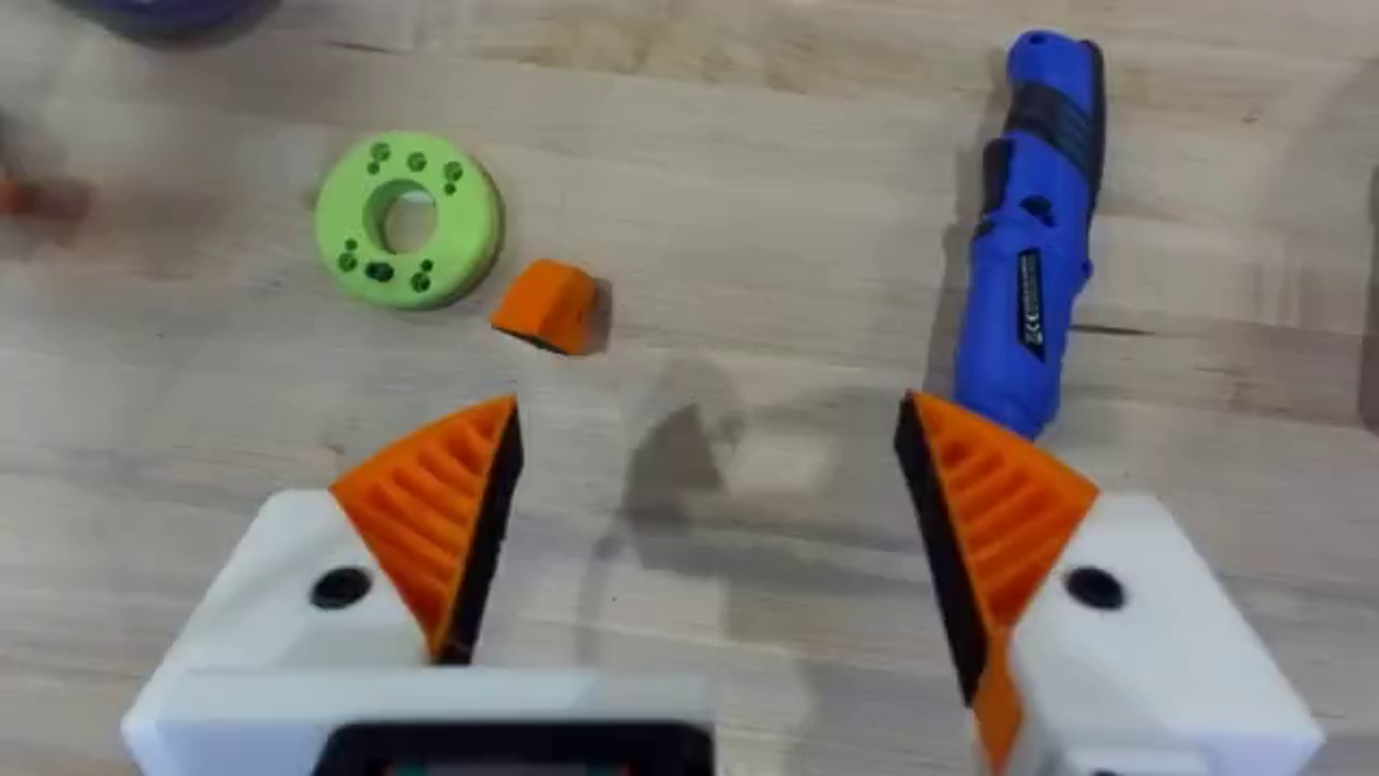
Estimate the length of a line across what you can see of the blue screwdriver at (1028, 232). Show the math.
Physical size ≈ 4.8 cm
Edge pixels: (979, 222), (1087, 244)
Size in pixels = √((1087 − 979)² + (244 − 222)²) = 110 px
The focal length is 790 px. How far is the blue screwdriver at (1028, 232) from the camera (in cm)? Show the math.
Distance from the camera = focal length × physical size / size in pixels = 790 × 4.8 / 110 = 34.5 cm
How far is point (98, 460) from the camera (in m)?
0.409
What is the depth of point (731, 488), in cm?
39.3
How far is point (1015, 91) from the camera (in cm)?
37.8
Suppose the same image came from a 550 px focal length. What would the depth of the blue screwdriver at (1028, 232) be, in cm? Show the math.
Distance from the camera = focal length × physical size / size in pixels = 550 × 4.8 / 110 = 24.0 cm
